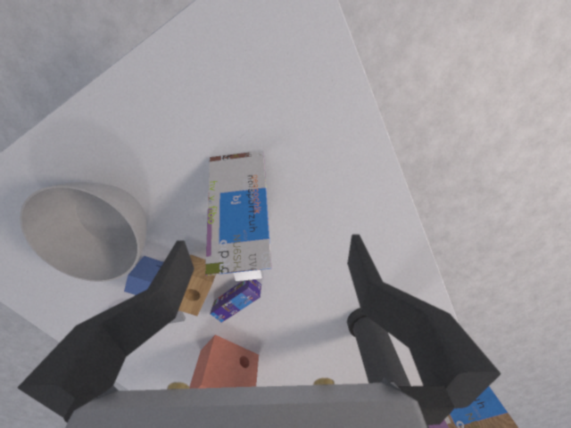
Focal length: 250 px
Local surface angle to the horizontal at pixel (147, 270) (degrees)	90
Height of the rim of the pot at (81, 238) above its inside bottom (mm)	75
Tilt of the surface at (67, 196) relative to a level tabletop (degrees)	67
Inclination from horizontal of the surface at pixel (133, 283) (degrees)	0
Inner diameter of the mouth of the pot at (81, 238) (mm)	165
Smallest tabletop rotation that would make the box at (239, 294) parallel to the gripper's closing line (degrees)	38
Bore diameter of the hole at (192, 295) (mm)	30
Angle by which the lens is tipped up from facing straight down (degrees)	26
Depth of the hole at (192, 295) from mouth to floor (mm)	16
